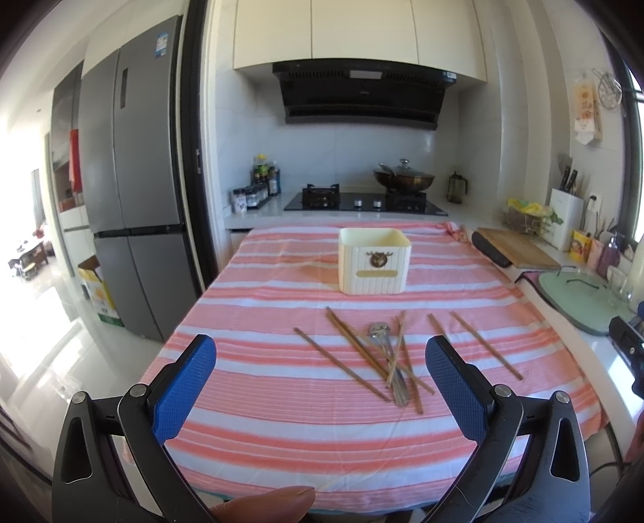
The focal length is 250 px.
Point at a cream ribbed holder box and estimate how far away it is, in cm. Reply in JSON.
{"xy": [372, 256], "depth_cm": 53.9}
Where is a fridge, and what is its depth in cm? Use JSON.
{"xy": [131, 115], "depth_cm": 75.3}
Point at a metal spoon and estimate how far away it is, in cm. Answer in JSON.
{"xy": [378, 331], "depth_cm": 46.7}
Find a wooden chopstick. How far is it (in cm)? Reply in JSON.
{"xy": [363, 382], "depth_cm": 36.1}
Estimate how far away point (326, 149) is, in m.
1.402
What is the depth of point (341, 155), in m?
1.412
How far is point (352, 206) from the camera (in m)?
1.131
